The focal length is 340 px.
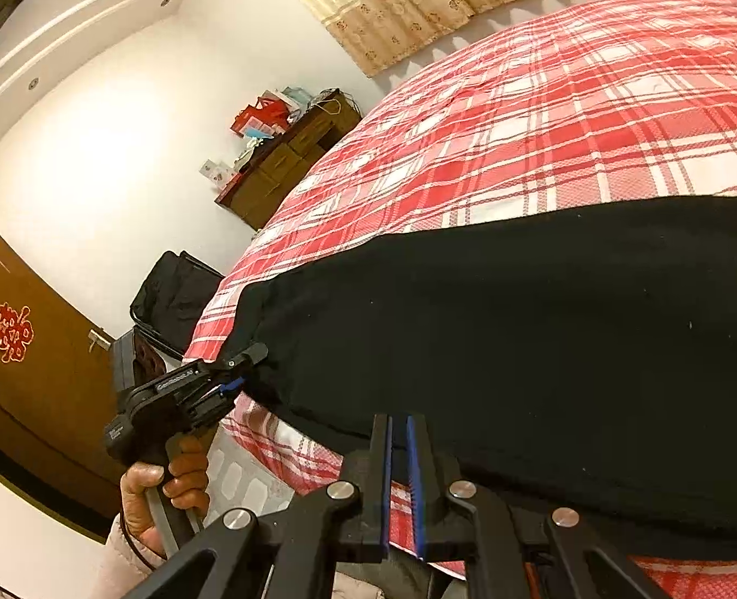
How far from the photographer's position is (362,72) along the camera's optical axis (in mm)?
1836

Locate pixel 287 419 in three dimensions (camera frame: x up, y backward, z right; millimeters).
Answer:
(-89, -234, -62)

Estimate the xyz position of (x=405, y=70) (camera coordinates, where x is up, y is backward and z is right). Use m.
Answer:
(1.445, -1.738, 0.197)

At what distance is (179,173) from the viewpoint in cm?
204.2

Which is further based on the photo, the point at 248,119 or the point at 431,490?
the point at 248,119

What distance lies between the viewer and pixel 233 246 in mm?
2281

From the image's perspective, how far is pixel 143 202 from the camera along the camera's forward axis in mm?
1856

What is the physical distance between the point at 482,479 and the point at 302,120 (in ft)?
7.831

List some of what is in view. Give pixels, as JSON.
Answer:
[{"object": "red plaid bedspread", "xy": [554, 124]}]

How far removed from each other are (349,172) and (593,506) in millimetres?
531

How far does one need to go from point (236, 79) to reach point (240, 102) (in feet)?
0.691

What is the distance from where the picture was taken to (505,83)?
1.206 ft

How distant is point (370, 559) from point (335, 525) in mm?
11

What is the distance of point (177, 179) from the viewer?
6.671 feet

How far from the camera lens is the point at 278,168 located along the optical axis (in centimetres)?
193.6

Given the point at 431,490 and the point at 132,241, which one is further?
the point at 132,241

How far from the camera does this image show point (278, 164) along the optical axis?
1942 mm
